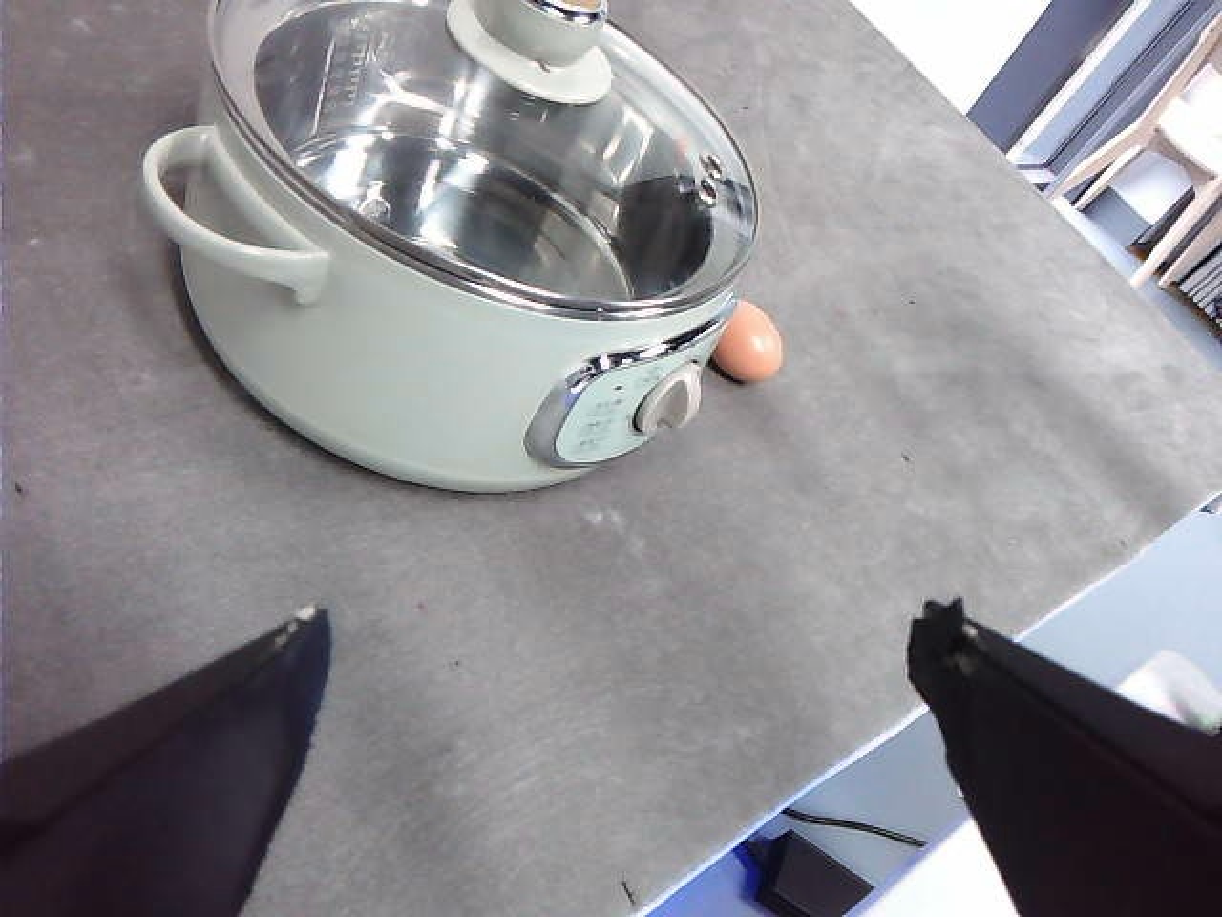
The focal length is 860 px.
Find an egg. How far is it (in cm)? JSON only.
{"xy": [749, 354], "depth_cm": 53.6}
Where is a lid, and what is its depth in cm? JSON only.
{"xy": [604, 205], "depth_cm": 48.3}
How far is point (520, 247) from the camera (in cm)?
49.8
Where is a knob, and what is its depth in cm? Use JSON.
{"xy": [673, 402], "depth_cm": 38.3}
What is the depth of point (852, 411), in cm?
58.5
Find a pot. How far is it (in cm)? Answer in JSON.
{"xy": [464, 224], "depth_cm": 49.0}
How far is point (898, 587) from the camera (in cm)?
50.0
